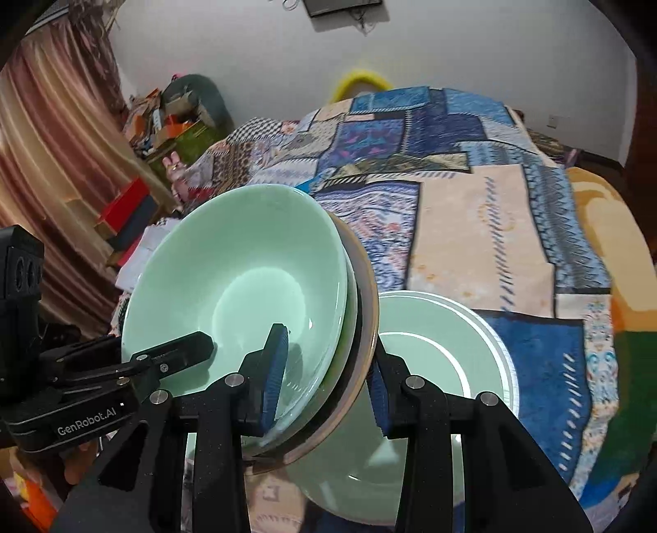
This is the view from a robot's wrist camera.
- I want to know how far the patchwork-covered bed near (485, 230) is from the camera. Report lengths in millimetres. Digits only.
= 242
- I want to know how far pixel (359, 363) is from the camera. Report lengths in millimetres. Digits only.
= 88
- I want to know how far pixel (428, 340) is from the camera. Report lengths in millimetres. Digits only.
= 184
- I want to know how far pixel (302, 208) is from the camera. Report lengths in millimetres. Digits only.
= 125
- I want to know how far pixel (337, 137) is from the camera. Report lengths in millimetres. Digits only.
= 616
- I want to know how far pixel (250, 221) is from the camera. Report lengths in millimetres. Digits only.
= 151
